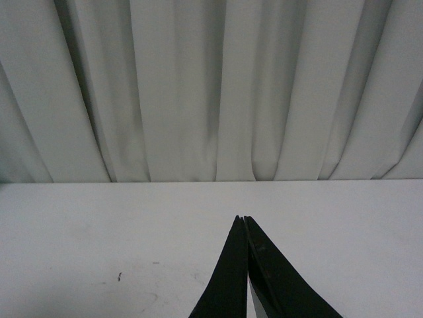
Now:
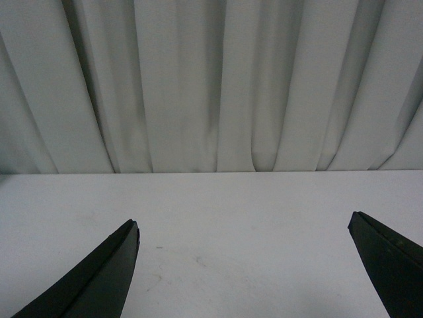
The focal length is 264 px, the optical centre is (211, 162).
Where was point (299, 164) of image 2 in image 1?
[300, 173]
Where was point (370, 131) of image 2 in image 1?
[374, 140]
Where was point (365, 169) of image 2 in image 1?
[368, 178]
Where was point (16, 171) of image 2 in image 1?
[9, 180]
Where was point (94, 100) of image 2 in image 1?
[90, 108]
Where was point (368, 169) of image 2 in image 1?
[371, 178]
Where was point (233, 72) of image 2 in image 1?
[233, 80]
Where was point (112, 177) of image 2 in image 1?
[107, 187]
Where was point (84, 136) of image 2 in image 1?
[79, 145]
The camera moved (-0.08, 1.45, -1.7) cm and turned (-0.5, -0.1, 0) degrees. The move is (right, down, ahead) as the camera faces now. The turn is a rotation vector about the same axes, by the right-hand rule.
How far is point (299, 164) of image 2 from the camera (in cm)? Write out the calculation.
Match in image 1: (300, 173)
Lens distortion: small
Corrected for the turn = (300, 173) rotated by (0.5, 0.1, 0) degrees = (300, 171)
Disparity in y = 171 - 164 = 7 px, too small to triangulate
Estimated depth ~ 60.1 cm
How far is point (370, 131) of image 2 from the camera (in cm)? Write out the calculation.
Match in image 1: (374, 140)
Lens distortion: small
Corrected for the turn = (374, 140) rotated by (0.5, 0.1, 0) degrees = (375, 138)
Disparity in y = 138 - 131 = 7 px, too small to triangulate
Estimated depth ~ 53.4 cm
